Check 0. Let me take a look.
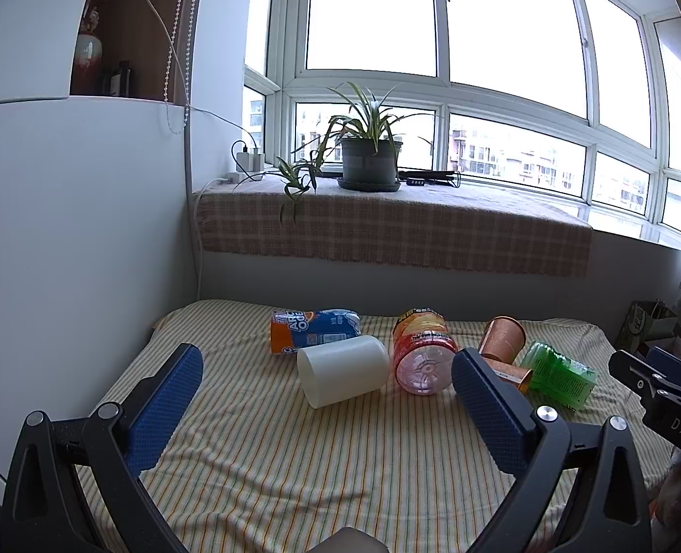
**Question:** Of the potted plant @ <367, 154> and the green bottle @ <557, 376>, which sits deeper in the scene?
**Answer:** The potted plant is deeper.

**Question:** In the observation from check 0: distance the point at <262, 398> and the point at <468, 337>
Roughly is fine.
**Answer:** Estimated: 35 cm.

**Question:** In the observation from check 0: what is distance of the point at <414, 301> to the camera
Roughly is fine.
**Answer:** About 63 cm from the camera.

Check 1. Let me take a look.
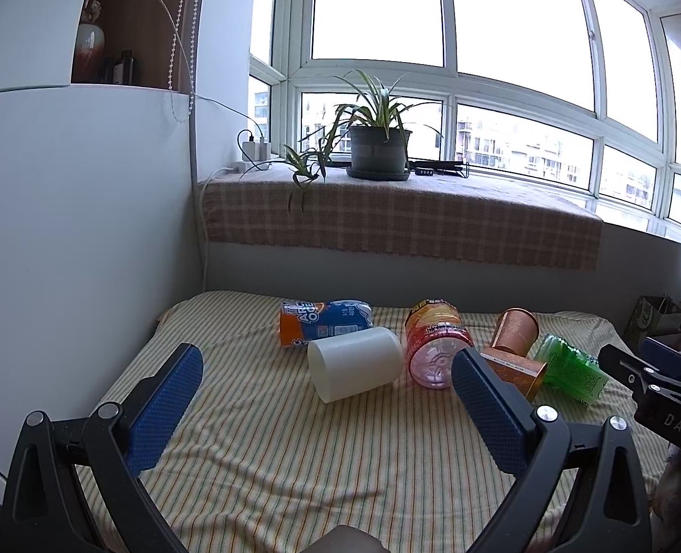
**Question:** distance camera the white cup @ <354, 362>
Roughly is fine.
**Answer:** Around 31 cm.

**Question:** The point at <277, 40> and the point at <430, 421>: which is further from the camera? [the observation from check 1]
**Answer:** The point at <277, 40> is the more distant one.

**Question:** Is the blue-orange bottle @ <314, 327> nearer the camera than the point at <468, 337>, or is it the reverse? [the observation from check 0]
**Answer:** It's the blue-orange bottle @ <314, 327>.

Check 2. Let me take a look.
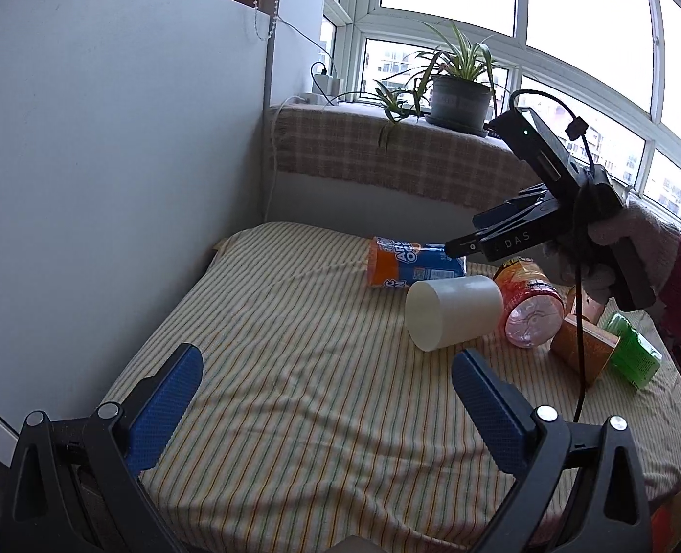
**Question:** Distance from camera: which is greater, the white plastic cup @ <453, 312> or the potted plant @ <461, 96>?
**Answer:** I'd go with the potted plant.

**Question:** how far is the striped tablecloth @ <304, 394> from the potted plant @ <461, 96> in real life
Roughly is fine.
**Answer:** Close to 61 cm.

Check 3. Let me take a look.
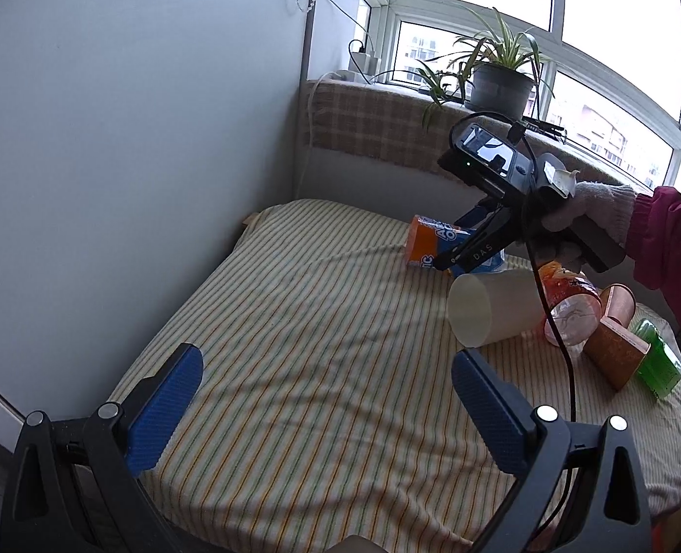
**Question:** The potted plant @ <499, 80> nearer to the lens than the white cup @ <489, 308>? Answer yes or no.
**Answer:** No

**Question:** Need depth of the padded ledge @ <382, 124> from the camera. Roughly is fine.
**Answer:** The camera is 49 cm from the padded ledge @ <382, 124>.

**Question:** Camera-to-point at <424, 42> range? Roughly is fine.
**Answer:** It's roughly 94 cm from the lens.

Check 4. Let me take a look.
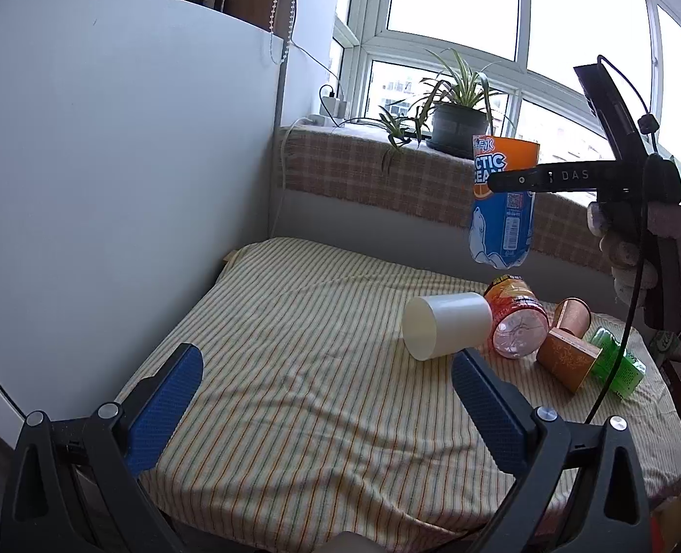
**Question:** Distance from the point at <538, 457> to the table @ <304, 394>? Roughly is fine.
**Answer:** Best guess: 25 cm.

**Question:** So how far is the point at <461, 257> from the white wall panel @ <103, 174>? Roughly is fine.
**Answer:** approx 63 cm

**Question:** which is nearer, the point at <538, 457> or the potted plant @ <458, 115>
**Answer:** It's the point at <538, 457>.

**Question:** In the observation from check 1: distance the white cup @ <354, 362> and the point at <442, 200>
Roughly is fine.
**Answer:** About 38 cm, straight-line.

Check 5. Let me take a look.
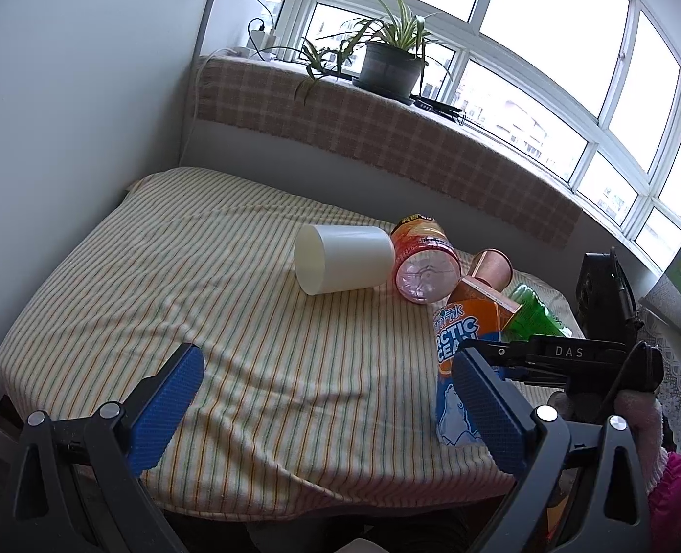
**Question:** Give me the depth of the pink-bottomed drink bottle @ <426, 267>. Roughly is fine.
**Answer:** The depth is 35 cm.

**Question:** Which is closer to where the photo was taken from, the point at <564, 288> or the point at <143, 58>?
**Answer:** That's the point at <143, 58>.

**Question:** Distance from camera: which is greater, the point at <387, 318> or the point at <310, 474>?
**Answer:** The point at <387, 318>, I'd say.

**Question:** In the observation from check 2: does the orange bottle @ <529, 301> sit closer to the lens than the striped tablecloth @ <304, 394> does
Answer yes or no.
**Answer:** No

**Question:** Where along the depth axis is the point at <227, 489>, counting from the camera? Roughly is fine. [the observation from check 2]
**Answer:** The camera is 17 cm from the point at <227, 489>.

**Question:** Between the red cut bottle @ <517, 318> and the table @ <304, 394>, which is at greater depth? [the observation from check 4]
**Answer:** The farther one is the red cut bottle.

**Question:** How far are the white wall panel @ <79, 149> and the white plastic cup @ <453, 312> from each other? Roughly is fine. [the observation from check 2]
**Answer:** Straight line: 39 cm.

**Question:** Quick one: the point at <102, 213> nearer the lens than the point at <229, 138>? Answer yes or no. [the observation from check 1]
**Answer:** Yes

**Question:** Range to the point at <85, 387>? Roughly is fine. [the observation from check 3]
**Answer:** About 22 cm from the camera.

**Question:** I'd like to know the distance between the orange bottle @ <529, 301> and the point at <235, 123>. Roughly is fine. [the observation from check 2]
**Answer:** My estimate is 51 cm.

